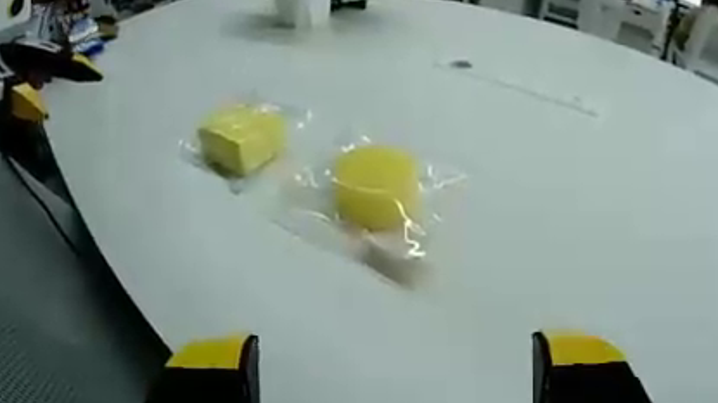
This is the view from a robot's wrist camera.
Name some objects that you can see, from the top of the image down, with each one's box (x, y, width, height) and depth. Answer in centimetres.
- clear plastic bag: [178, 95, 135, 99]; 45.7 cm
- yellow square sponge: [197, 106, 88, 70]; 34.1 cm
- clear plastic bag: [277, 135, 188, 150]; 32.8 cm
- yellow round sponge: [334, 145, 85, 87]; 29.2 cm

